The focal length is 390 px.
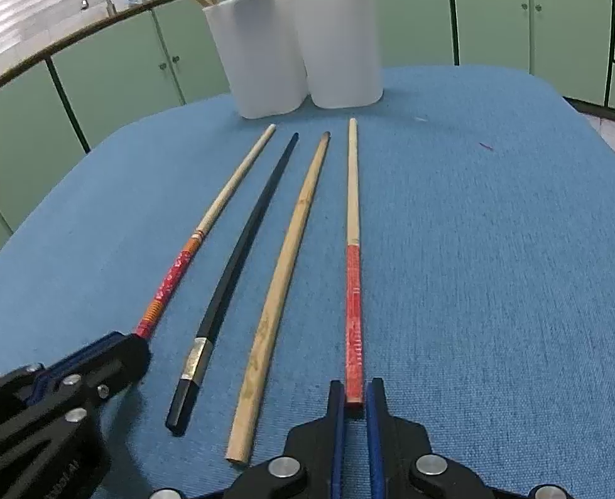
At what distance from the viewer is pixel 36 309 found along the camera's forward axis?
218 mm

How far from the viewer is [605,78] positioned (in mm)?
1181

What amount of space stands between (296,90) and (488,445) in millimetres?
333

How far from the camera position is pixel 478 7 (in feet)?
4.501

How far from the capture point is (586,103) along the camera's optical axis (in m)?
1.320

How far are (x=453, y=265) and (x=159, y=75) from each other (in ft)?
5.504

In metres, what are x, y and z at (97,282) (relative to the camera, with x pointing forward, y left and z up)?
(0.218, 0.134, -0.017)

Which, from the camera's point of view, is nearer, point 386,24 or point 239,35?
point 239,35

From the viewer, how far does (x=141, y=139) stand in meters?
0.436

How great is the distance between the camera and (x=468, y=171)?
21.2 cm

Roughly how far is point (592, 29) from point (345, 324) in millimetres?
1775

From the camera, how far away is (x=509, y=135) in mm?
241

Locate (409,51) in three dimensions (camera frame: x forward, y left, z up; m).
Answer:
(1.741, -0.487, 1.030)

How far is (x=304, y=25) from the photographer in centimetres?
28.8

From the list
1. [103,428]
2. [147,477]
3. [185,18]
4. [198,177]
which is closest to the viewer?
[147,477]

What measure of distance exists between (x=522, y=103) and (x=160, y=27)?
1614 millimetres

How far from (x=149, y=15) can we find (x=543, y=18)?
65.06 inches

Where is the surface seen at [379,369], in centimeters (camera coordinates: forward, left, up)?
(12.8, -2.5, -4.2)

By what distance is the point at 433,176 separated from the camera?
8.43 inches

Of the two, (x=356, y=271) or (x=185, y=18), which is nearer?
(x=356, y=271)

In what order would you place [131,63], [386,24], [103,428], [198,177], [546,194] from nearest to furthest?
1. [103,428]
2. [546,194]
3. [198,177]
4. [131,63]
5. [386,24]

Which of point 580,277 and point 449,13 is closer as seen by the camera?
point 580,277

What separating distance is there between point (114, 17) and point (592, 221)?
1.691m
